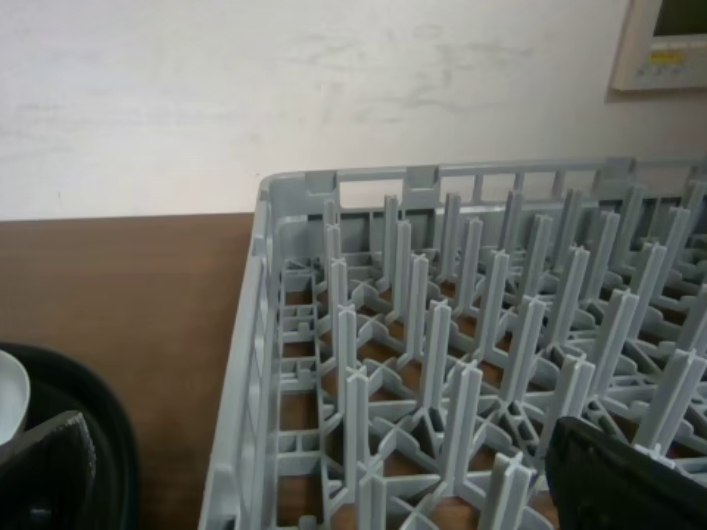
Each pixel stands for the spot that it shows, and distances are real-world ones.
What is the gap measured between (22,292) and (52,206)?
19.2 cm

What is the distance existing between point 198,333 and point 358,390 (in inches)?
8.80

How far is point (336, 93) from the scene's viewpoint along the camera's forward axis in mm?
559

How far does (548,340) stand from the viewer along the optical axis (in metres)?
0.362

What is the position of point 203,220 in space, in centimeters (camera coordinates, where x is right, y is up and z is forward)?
(-19.5, 5.9, 60.9)

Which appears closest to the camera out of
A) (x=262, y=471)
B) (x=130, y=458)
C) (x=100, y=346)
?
(x=262, y=471)

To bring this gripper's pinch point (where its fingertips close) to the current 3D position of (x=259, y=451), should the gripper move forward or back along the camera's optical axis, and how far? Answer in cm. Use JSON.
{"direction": "forward", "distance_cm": 12.6}

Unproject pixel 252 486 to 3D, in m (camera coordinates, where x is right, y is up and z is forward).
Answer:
(-0.043, -0.093, 0.198)

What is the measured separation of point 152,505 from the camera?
10.37 inches

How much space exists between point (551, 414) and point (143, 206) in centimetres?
54.8

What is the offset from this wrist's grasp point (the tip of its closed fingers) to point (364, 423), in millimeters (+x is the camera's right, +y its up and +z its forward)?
(13, -44, 145)

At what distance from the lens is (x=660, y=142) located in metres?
0.615

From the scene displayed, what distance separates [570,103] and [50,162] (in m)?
0.645

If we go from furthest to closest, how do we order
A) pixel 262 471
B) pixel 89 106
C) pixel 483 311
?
1. pixel 89 106
2. pixel 483 311
3. pixel 262 471

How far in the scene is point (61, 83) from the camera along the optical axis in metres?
0.532

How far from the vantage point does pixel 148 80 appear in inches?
21.14

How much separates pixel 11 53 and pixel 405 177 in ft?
1.548

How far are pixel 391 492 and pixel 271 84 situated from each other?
18.01 inches

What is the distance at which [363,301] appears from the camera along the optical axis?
413 mm

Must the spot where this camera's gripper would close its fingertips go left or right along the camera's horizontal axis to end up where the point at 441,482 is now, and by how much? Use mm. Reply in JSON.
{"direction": "right", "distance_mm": 54}

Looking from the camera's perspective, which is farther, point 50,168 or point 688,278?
point 50,168

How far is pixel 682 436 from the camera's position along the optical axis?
11.53 inches

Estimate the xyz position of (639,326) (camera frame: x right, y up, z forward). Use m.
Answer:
(0.213, -0.046, 0.372)

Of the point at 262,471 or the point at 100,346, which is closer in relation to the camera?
the point at 262,471

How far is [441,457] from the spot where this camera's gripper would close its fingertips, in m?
0.188

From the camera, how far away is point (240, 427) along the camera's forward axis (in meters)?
0.189

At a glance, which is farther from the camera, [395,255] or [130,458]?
[395,255]
